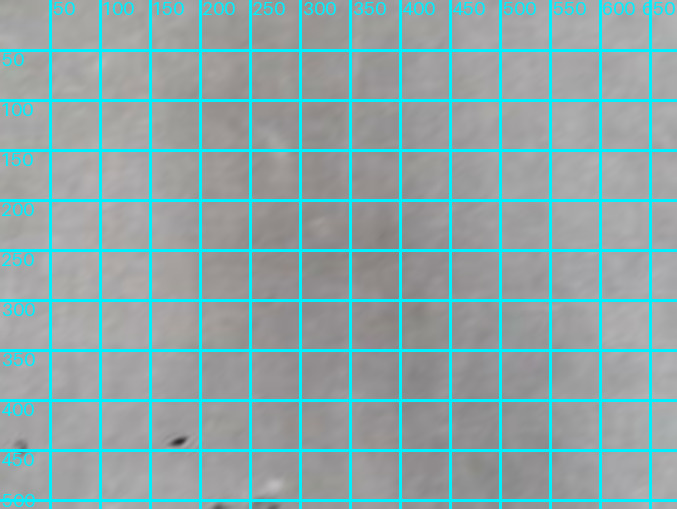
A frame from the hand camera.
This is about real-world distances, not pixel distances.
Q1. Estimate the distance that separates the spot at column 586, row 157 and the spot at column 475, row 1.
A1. Measured in 3D, the distance from the spot at column 586, row 157 to the spot at column 475, row 1 is 0.083 meters.

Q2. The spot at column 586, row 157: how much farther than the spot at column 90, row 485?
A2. Seen from the camera, the spot at column 586, row 157 lies further off than the spot at column 90, row 485 by about 0.124 meters.

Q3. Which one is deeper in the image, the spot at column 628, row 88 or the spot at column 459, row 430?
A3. Between the spot at column 459, row 430 and the spot at column 628, row 88, the more distant from the lens is the spot at column 628, row 88.

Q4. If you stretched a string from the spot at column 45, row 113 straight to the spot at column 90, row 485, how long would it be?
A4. The real-world distance between the spot at column 45, row 113 and the spot at column 90, row 485 is approximately 0.137 meters.

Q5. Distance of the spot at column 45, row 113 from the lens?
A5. From where the picture was taken, the spot at column 45, row 113 is about 0.404 meters away.

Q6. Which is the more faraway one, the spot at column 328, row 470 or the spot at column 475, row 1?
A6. Between the spot at column 328, row 470 and the spot at column 475, row 1, the one lying at greater depth is the spot at column 475, row 1.

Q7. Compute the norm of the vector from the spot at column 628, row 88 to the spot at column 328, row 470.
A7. Taking depth into account, the spot at column 628, row 88 and the spot at column 328, row 470 are 0.230 meters apart.

